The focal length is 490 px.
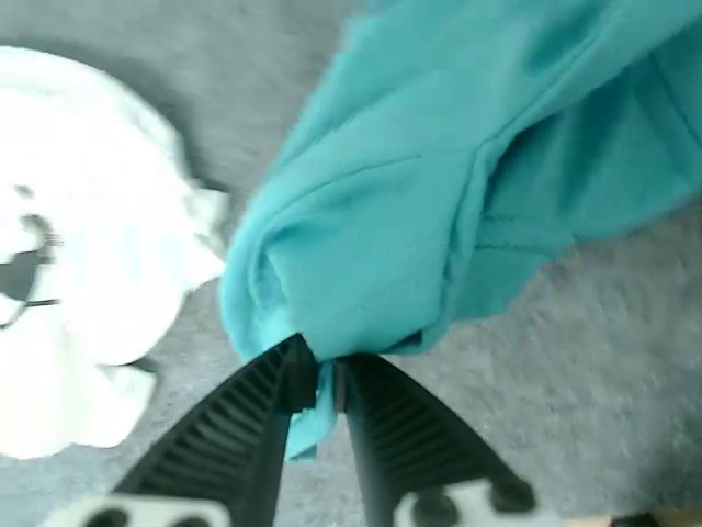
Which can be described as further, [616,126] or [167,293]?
[167,293]

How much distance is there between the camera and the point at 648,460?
0.659 feet

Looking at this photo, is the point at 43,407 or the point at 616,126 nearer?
the point at 616,126

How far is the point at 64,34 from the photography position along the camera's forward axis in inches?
8.43

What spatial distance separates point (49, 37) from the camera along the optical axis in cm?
21.6

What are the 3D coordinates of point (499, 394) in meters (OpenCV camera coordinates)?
(0.064, 0.055, 0.212)

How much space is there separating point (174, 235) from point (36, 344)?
8.3cm

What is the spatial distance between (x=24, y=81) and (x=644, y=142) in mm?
230

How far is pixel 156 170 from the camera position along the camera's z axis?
0.198 m

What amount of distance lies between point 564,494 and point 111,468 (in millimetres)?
228

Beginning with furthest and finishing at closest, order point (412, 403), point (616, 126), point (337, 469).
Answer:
1. point (337, 469)
2. point (616, 126)
3. point (412, 403)

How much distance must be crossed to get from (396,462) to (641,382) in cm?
15.3

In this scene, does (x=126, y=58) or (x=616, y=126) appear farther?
(x=126, y=58)

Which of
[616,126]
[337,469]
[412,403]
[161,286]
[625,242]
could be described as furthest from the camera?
[337,469]

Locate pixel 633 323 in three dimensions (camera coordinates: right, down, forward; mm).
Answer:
(111, 23, 195)

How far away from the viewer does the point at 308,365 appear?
11.9 cm

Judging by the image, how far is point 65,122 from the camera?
0.198m

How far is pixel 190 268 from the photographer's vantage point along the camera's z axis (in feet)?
0.690

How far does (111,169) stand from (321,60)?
0.094m

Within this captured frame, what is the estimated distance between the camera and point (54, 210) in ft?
0.682

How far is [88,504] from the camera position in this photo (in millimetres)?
73

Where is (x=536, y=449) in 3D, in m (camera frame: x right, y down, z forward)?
(0.080, 0.079, 0.213)

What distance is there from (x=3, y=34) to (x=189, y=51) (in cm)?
9.4
